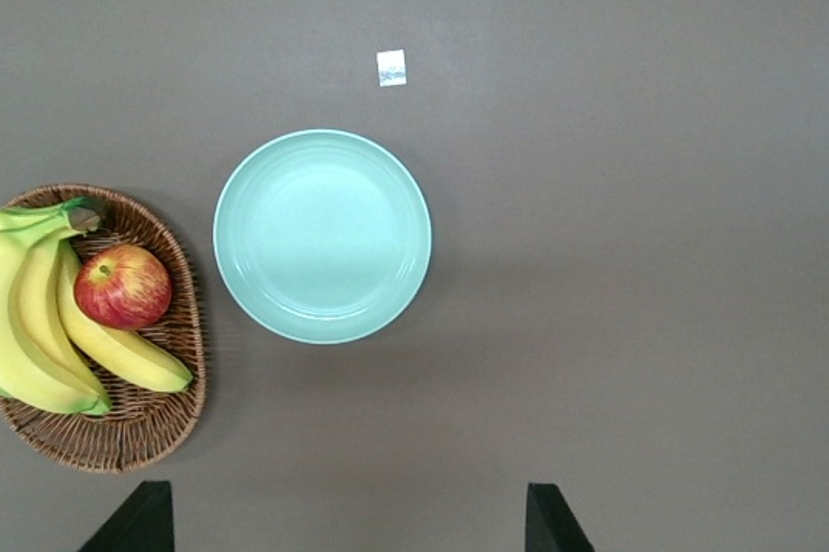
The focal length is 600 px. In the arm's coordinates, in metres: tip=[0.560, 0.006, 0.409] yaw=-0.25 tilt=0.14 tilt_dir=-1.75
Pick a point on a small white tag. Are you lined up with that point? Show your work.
Small white tag: pixel (391, 68)
Where the gripper would land: (373, 236)
Gap right in the image ~ 0.019 m
Gap up in the image ~ 0.152 m
Image right, in the arm's axes = (cos(yaw), sin(yaw)) = (cos(-0.25), sin(-0.25)) = (0.969, -0.247)
Image up, in the arm's axes = (-sin(yaw), cos(yaw)) = (0.247, 0.969)
Move = gap right * image right + gap up * image up = 0.019 * (0.969, -0.247) + 0.152 * (0.247, 0.969) = (0.056, 0.143) m
Target = tip + move = (0.560, 0.006) + (0.056, 0.143) = (0.616, 0.149) m
Distance to move = sqrt(0.056**2 + 0.143**2) = 0.154 m
Lined up (within 0.02 m)? 0.154 >= 0.02, so no
